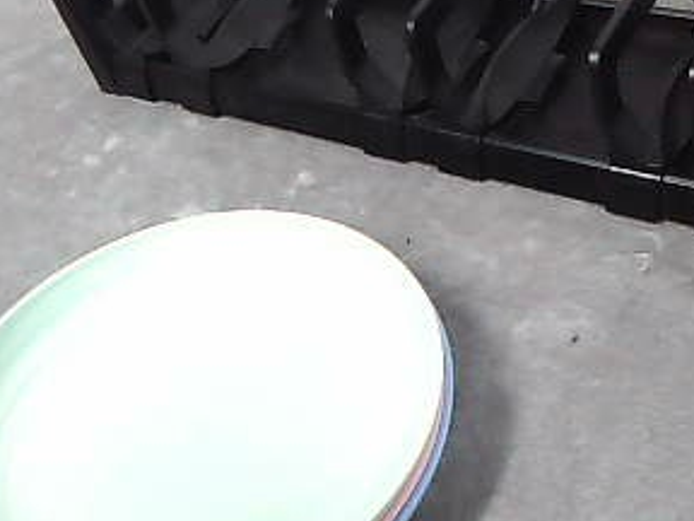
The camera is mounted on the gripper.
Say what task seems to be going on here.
Plates seem to be getting moved between a stack and a black rack.
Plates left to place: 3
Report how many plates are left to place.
There are 3 plates left to place.
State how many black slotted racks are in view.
One rack
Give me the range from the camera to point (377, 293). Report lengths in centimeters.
about 44.1 cm
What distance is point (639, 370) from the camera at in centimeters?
about 41.0 cm
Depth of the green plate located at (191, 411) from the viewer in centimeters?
about 44.5 cm
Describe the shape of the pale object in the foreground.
It is round, like a disc.
